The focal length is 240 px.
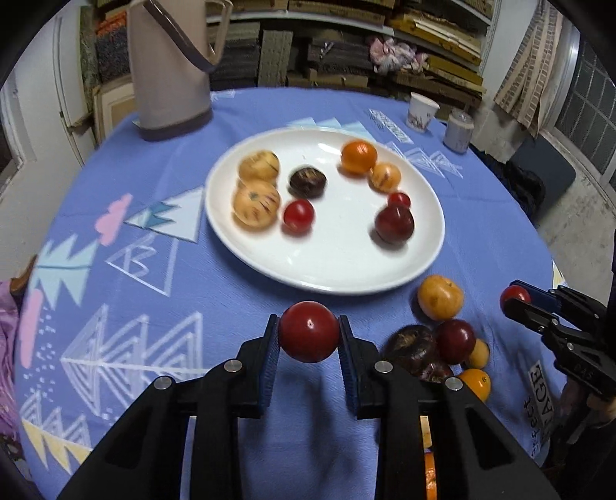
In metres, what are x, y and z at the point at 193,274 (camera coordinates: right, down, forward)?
(-0.105, 0.011, 0.198)

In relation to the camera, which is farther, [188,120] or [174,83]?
[188,120]

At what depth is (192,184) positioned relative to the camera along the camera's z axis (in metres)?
0.267

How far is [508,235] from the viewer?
29.0 centimetres

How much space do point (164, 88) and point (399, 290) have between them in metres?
0.462

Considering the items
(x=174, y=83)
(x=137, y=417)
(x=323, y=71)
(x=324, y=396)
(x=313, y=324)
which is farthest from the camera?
(x=323, y=71)

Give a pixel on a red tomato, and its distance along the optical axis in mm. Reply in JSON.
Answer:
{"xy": [309, 332], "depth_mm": 101}

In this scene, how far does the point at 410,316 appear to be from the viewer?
0.197m

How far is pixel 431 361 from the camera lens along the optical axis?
0.154 metres

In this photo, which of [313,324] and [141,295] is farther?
[141,295]

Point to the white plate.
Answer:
[327,277]

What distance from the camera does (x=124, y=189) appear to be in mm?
254

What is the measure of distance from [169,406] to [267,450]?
0.110 meters

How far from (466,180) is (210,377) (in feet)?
1.588

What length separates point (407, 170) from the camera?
28.1 cm

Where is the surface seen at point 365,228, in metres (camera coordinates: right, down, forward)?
(0.059, -0.036, 0.243)

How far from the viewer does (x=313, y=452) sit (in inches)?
5.02

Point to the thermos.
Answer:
(169,77)

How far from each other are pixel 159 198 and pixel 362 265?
0.254 m

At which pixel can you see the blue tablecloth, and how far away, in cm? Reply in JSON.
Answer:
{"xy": [115, 308], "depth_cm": 16.5}
